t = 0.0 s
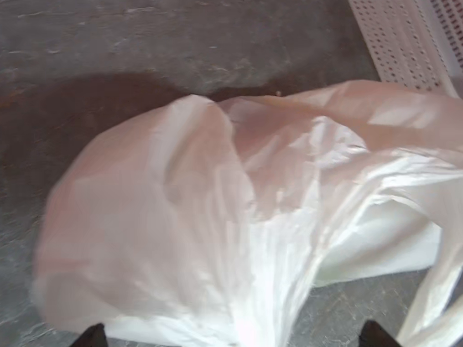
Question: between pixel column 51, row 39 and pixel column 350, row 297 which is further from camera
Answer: Pixel column 350, row 297.

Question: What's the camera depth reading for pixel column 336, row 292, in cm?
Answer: About 35.4 centimeters.

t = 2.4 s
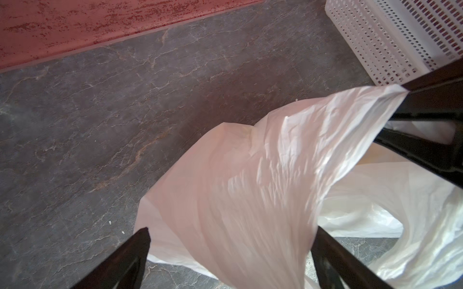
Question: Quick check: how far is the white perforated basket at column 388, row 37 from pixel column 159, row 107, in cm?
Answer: About 45.3 centimeters.

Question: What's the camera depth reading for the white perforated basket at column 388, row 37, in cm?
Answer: About 29.4 centimeters.

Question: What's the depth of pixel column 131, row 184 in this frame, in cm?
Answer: About 30.4 centimeters.

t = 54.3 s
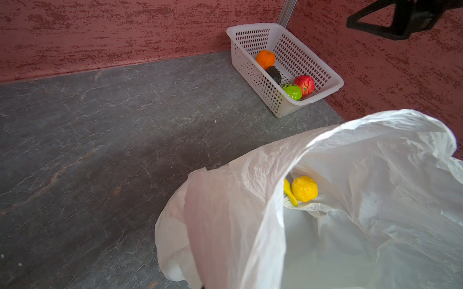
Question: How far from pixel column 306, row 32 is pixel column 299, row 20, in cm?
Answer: About 6.1 centimeters.

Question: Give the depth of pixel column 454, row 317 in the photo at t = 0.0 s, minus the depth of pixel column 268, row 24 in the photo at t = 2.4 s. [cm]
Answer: -21.7 centimeters.

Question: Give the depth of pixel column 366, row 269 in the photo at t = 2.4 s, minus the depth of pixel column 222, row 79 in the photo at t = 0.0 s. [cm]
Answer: -30.5 centimeters.

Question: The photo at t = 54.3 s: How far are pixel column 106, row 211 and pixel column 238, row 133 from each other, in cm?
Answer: About 33.1 centimeters.

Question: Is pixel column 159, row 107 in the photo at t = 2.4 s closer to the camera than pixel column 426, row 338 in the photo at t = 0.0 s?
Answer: No.

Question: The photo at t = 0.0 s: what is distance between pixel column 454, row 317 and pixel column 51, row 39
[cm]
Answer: About 39.9 centimeters.

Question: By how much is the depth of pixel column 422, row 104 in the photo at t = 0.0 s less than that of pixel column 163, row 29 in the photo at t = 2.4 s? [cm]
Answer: 14.3 centimeters.

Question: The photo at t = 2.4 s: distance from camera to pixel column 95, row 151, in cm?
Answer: About 31.8 centimeters.

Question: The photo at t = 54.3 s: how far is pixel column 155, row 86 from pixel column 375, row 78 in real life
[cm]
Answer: About 70.9 centimeters.

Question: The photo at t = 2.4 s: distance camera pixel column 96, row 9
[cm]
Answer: About 34.8 centimeters.

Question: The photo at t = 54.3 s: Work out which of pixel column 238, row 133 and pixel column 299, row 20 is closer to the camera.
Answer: Pixel column 238, row 133.

